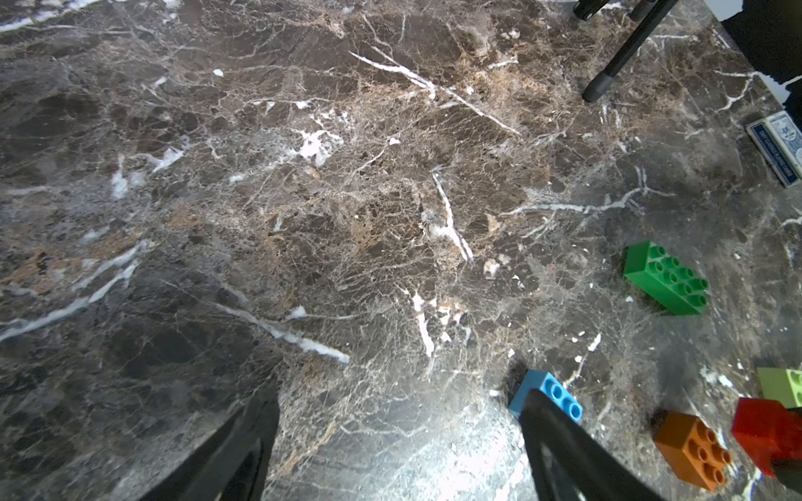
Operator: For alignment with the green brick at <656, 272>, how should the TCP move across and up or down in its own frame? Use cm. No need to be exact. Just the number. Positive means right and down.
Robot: (+22, +4)
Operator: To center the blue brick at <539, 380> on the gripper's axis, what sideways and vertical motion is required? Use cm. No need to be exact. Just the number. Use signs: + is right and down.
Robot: (+10, +7)
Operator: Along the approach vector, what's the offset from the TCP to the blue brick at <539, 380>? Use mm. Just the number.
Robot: 67
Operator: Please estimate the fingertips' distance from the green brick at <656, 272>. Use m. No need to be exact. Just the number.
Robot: 0.26
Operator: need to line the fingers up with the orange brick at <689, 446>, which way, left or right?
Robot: right
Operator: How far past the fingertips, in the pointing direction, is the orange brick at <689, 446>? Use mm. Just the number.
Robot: 56
